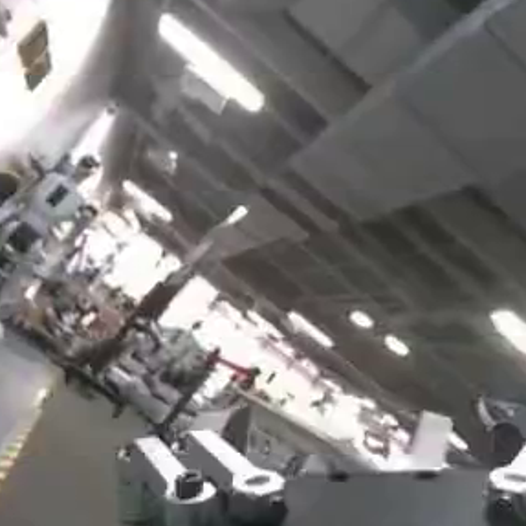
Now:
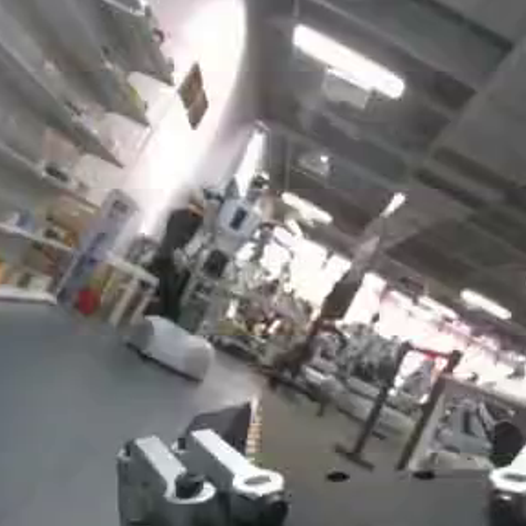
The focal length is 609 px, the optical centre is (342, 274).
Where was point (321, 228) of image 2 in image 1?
[159, 225]
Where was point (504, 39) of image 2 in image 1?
[364, 82]
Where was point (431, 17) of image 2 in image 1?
[299, 42]
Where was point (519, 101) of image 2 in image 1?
[365, 142]
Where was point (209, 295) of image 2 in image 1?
[10, 271]
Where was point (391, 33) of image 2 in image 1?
[257, 47]
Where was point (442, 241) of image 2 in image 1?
[276, 260]
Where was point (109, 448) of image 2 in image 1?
out of view
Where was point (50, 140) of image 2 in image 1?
out of view
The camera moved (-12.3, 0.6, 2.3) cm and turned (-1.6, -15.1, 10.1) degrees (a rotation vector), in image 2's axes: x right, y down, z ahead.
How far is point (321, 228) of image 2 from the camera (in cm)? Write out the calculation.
In image 1: (159, 225)
Lens distortion: small
Without the rotation = (159, 225) rotated by (1.6, 15.1, -10.1) degrees = (317, 228)
Shift in x = 317 - 321 = -4 px, too small to triangulate
Estimated depth ≈ 882.3 cm
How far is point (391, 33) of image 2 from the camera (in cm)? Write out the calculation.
In image 1: (257, 47)
Lens distortion: small
Without the rotation = (257, 47) rotated by (1.6, 15.1, -10.1) degrees = (377, 34)
Shift in x = 377 - 391 = -14 px
Pixels from centre = 377 - 342 = 35 px
Depth = (focal length × move right - pixels from centre × move ahead) / shift = (609 × (-12.3) - 35 × 2.3) / (-14) = (-7490.7 - 80.5) / (-14) = -7571.2 / (-14) = 540.8 cm
